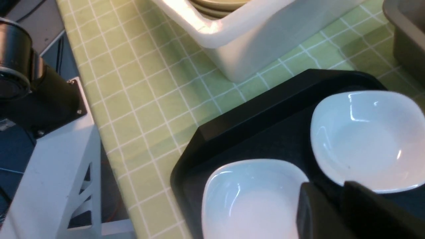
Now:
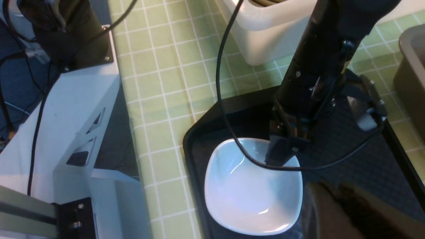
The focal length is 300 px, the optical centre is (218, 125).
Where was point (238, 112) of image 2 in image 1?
[223, 135]
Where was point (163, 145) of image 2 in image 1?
[151, 191]
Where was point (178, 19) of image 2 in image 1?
[145, 52]
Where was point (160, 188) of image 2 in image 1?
out of view
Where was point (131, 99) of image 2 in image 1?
[110, 148]
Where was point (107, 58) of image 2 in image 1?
[79, 111]
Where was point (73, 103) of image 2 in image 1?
[56, 166]
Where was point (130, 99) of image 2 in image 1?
[109, 148]
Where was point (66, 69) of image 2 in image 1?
[41, 133]
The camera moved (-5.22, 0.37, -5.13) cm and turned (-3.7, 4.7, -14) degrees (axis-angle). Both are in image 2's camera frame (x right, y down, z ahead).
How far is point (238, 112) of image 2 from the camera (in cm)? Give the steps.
Match in image 1: (223, 135)
Lens distortion: small
Without the rotation = (223, 135) rotated by (3.7, -4.7, 14) degrees = (198, 114)
Parallax in x = 198 − 238 = -40 px
Pixels from centre = 198 − 218 = -20 px
Depth = (focal length × move right − pixels from centre × move ahead) / parallax = (300 × (-5.22) − (-20) × (-5.13)) / (-40) = (-1566 − 102.6) / (-40) = -1668.6 / (-40) = 41.7 cm
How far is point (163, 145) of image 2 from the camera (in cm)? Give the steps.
Match in image 1: (151, 191)
Lens distortion: small
Without the rotation = (151, 191) rotated by (3.7, -4.7, 14) degrees = (114, 151)
Parallax in x = 114 − 163 = -49 px
Pixels from centre = 114 − 218 = -104 px
Depth = (focal length × move right − pixels from centre × move ahead) / parallax = (300 × (-5.22) − (-104) × (-5.13)) / (-49) = (-1566 − 533.52) / (-49) = -2099.52 / (-49) = 42.8 cm
